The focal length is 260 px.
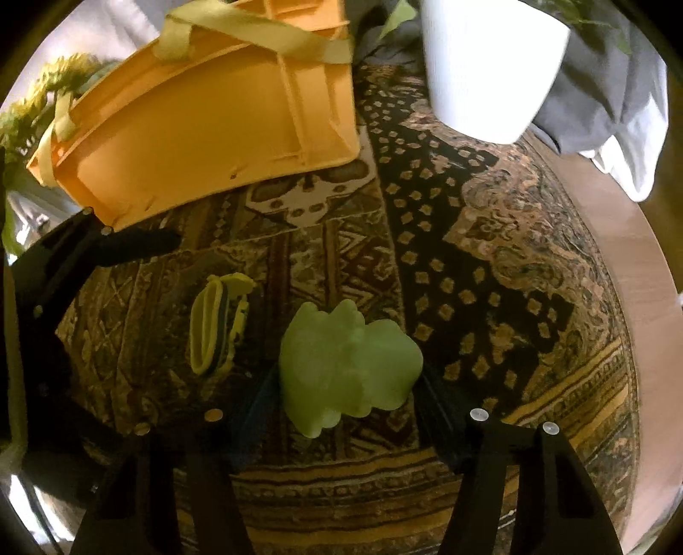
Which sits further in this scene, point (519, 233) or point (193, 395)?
point (519, 233)

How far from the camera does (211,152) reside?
15.7cm

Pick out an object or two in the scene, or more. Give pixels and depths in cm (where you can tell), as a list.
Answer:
- desk [649,342]
- pale green soft toy [348,369]: 8.8 cm
- patterned cloth [491,265]: 14.4 cm

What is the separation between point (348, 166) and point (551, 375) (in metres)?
0.202

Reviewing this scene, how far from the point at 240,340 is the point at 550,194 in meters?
0.263

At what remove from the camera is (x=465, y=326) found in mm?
130

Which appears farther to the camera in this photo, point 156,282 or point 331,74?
point 156,282

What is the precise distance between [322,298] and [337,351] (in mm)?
57

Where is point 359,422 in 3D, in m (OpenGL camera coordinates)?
(0.007, -0.062, -0.116)

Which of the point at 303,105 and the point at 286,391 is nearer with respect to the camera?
the point at 286,391

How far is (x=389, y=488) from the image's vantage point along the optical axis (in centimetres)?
10.0

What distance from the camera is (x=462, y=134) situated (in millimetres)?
204

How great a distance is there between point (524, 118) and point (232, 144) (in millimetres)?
260

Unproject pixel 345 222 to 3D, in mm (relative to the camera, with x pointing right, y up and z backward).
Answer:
(-1, 45, -166)

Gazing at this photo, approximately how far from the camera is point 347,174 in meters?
0.185

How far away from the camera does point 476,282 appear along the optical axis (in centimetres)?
14.0

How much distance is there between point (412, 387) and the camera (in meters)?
0.099

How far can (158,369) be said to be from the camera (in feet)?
0.439
